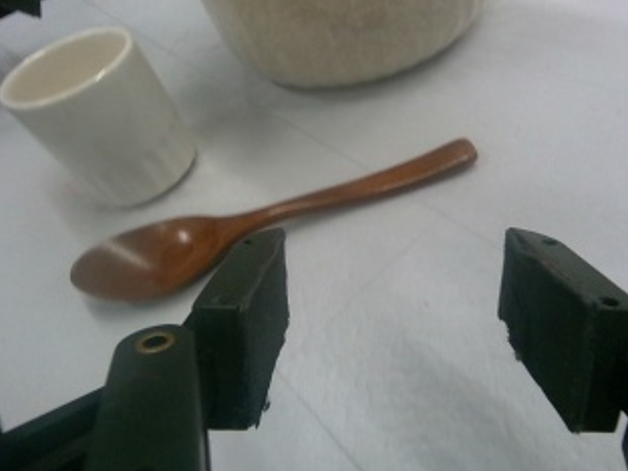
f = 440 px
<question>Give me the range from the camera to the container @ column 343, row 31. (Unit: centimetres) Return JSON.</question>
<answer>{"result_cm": 21.0}</answer>
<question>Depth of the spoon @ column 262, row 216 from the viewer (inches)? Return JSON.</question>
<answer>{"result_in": 8.1}</answer>
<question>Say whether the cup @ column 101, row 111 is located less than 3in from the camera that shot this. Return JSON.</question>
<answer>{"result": false}</answer>
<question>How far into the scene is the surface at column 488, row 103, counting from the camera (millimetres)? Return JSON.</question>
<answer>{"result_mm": 218}</answer>
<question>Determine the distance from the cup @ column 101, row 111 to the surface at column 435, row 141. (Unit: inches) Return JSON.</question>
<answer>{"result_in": 6.0}</answer>
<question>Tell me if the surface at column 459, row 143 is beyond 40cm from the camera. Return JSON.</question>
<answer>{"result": false}</answer>
